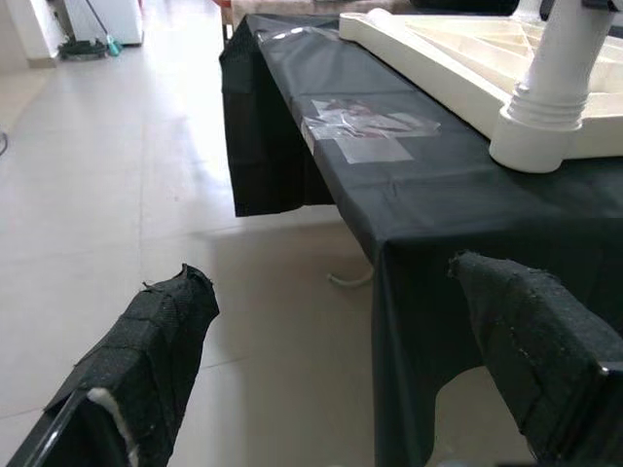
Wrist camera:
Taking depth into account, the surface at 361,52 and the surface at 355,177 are 16.4in apart.
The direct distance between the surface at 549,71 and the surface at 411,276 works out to 7.1in.
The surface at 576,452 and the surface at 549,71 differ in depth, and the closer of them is the surface at 576,452.
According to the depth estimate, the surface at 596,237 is 9.9in from the camera.
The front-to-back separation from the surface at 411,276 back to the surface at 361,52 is 15.3in.
